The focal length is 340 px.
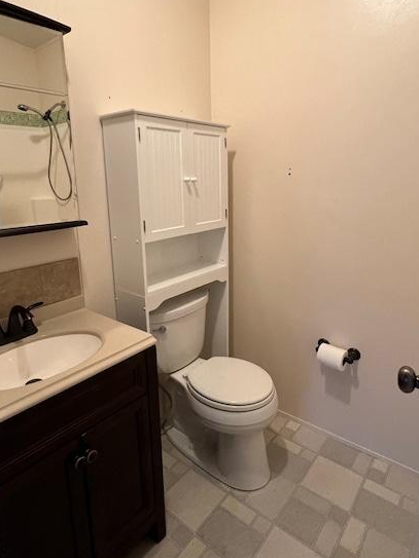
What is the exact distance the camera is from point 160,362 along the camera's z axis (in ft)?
5.53

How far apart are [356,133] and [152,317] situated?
126 cm

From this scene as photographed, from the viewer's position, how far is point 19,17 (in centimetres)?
108

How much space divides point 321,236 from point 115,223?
102 centimetres

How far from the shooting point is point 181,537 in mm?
1466

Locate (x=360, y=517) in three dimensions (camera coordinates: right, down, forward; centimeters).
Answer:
(64, 99, 153)

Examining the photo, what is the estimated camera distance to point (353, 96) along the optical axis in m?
1.45

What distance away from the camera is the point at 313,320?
1.85m

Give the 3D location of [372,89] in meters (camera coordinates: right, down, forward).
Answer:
(0.71, -0.84, 1.40)

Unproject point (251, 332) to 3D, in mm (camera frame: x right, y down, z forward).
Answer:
(261, 310, 2135)

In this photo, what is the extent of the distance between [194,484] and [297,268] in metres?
1.17

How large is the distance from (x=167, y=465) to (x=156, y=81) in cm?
192

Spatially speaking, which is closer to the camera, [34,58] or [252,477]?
[34,58]

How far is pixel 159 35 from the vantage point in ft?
5.04

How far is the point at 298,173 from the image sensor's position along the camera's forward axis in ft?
5.57

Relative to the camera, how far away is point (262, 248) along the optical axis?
6.37 feet

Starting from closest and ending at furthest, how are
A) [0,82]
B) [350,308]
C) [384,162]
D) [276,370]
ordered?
1. [0,82]
2. [384,162]
3. [350,308]
4. [276,370]

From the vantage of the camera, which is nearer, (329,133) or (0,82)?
(0,82)

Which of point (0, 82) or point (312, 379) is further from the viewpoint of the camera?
point (312, 379)

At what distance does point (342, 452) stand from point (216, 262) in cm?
119

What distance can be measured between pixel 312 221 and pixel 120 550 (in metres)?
1.56

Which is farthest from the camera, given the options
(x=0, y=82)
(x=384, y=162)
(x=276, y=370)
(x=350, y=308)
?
(x=276, y=370)

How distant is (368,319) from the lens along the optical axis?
66.0 inches
